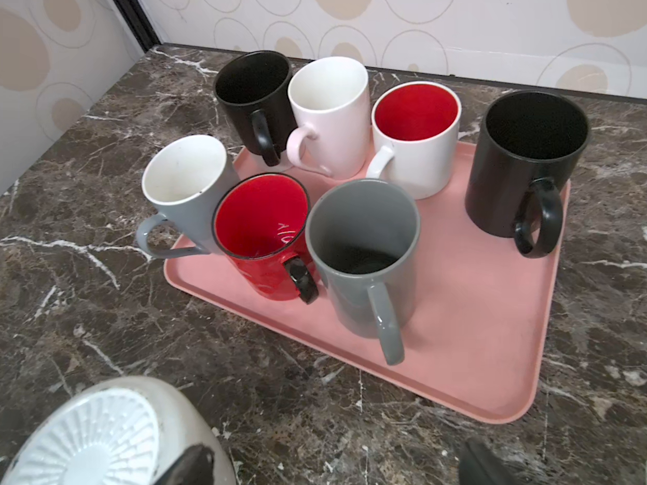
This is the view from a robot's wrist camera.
Question: Which way should the camera pan to push the pink tray at <475, 330> out of the frame as quickly as possible: left or right?
Answer: Left.

Question: If the arm jogs its gripper a bit to the left in the camera image, does that move it away from or toward the white mug at <416, 114>?
Answer: Away from.

Question: Were the wrist camera rolled upside down about its lens axis, would the white mug at <416, 114> show up to the left or right of the red mug at <260, 216>?
Answer: Left.

Question: Which thirds line would the pink tray at <475, 330> have to cross the centre of the frame to reach: left or right?
Answer: Left.

